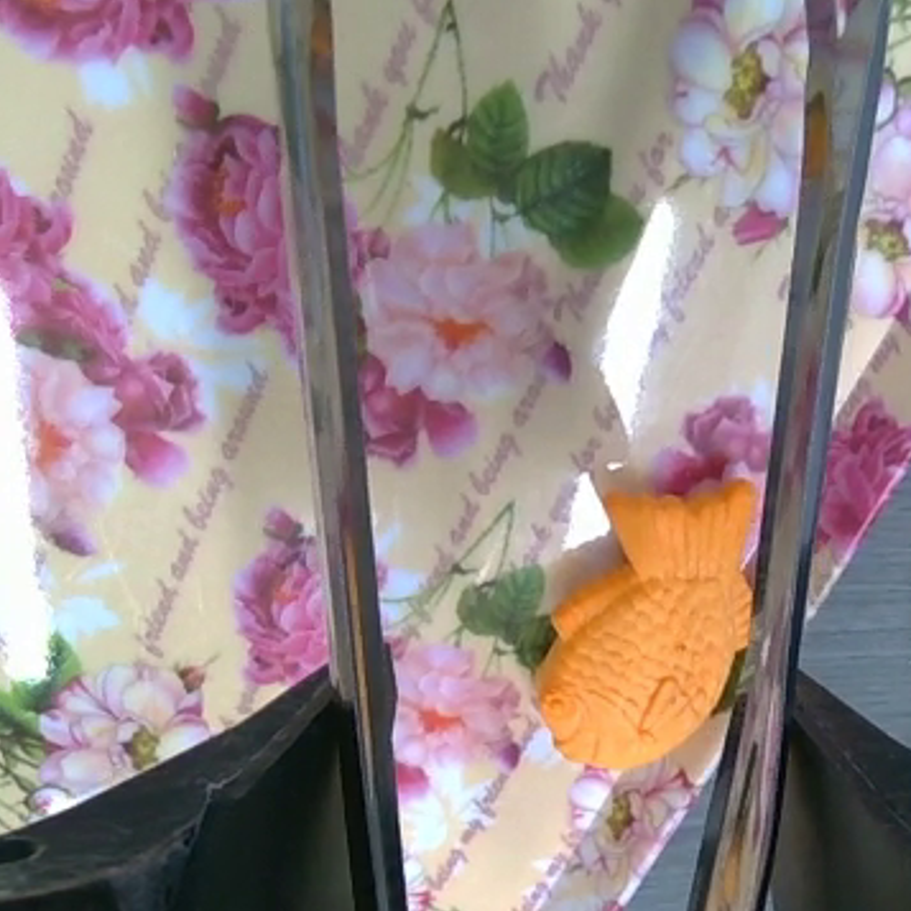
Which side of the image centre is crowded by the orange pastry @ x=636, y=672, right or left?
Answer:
right
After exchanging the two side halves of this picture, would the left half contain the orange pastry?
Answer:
yes
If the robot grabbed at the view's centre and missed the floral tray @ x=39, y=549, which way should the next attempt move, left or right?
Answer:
left
